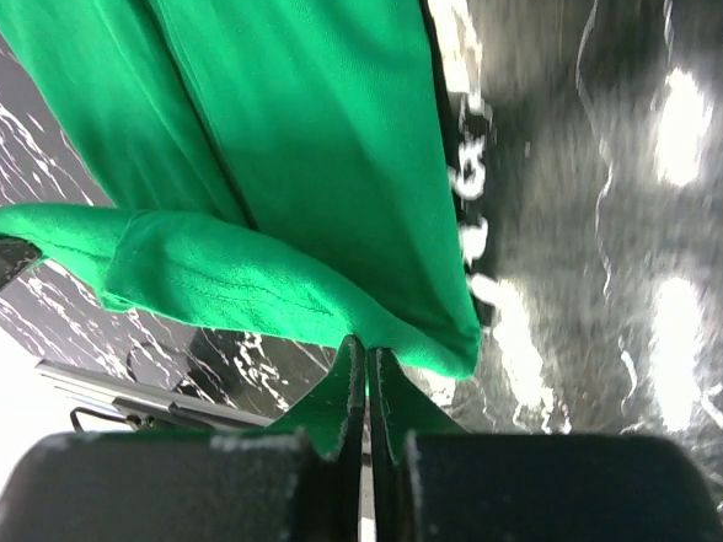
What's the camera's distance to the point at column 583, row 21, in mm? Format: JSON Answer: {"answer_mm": 133}
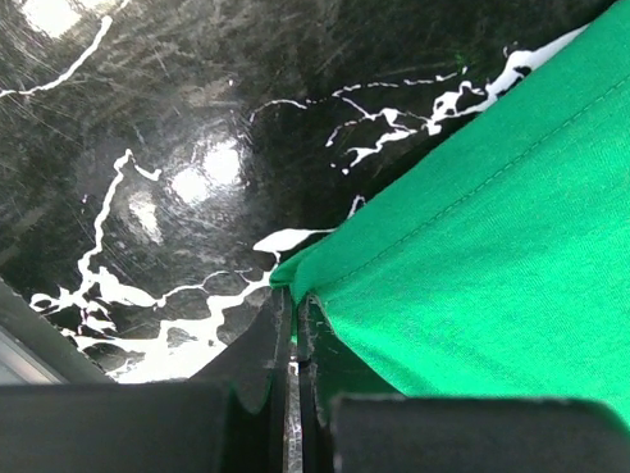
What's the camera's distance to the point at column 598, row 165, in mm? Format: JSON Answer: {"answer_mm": 122}
